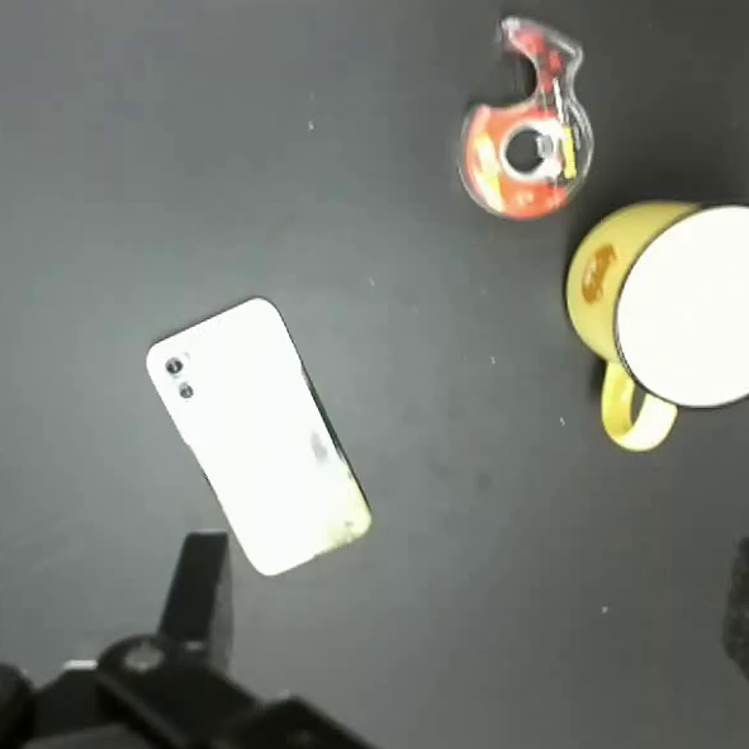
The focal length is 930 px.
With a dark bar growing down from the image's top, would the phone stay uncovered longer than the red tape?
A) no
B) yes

B)

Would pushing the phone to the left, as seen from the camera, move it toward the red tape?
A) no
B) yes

A)

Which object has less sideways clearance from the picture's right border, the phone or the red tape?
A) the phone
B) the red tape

B)

